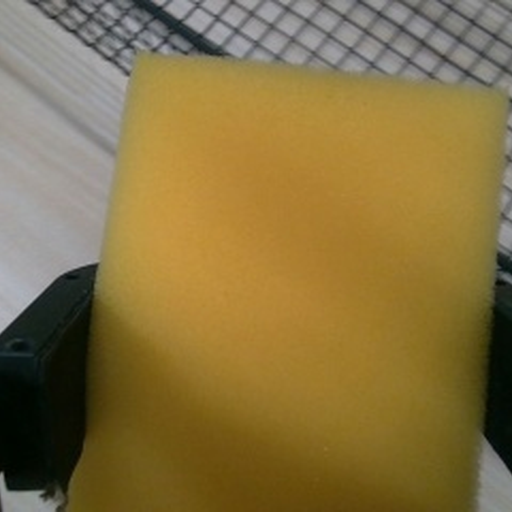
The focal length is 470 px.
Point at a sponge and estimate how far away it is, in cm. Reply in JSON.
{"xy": [301, 289], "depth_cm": 7.8}
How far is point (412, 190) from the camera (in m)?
0.079
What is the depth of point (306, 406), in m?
0.077
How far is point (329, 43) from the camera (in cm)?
23.0
